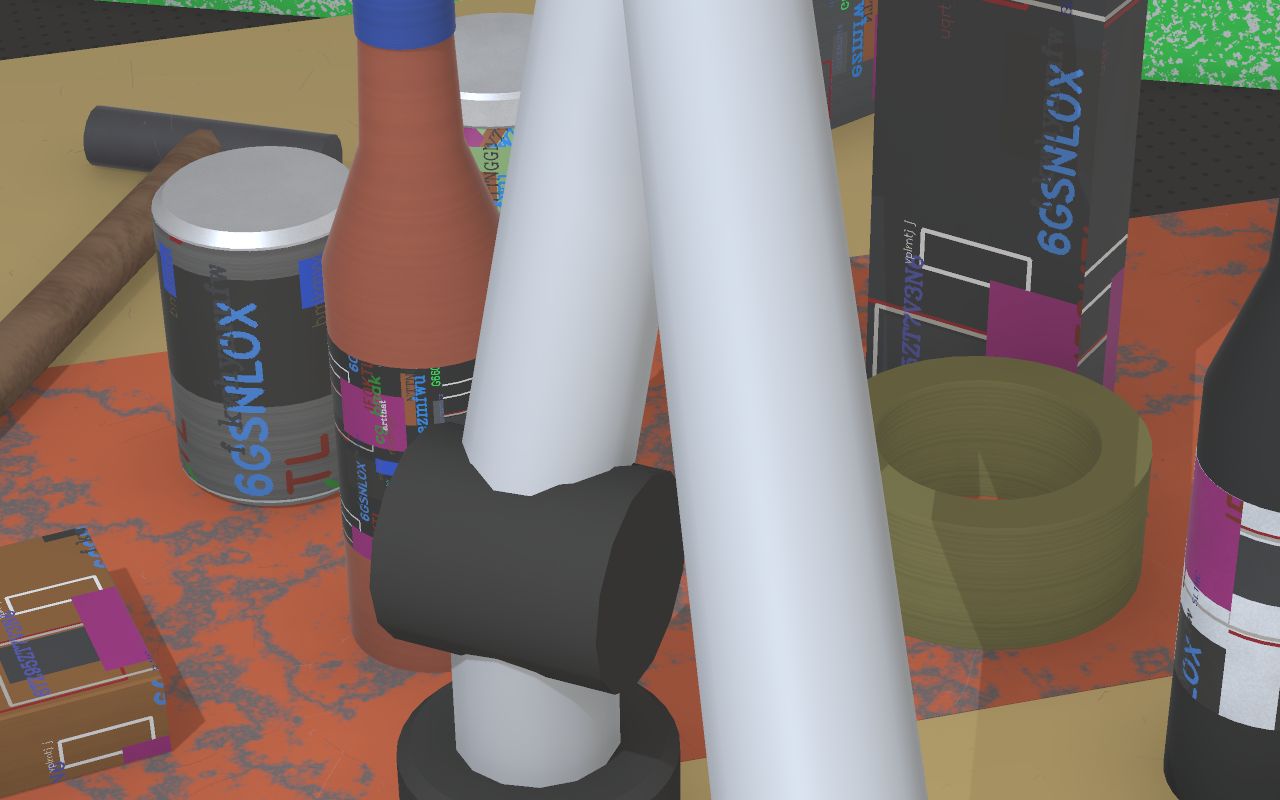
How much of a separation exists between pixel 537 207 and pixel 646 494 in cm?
8.4

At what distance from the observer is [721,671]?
639 mm

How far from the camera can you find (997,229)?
3.291ft

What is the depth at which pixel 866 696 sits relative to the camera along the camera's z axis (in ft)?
2.064

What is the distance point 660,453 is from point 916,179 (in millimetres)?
136

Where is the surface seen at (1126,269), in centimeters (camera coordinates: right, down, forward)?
(19.8, -5.3, 114.8)

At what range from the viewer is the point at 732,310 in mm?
669

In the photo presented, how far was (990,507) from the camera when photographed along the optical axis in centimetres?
91.2

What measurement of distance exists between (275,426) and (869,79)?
394 millimetres

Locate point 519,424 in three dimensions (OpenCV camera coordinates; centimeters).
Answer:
(-3.3, 0.7, 77.5)

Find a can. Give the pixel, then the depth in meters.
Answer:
[250, 320], 0.962 meters

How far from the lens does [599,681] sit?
77.7 centimetres

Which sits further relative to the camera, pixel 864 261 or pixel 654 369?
pixel 864 261

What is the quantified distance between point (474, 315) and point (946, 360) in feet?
0.683

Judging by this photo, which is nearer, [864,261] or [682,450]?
[682,450]

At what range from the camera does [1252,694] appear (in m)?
0.821

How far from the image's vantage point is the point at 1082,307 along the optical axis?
0.998m

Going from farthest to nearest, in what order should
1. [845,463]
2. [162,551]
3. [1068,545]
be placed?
[162,551]
[1068,545]
[845,463]
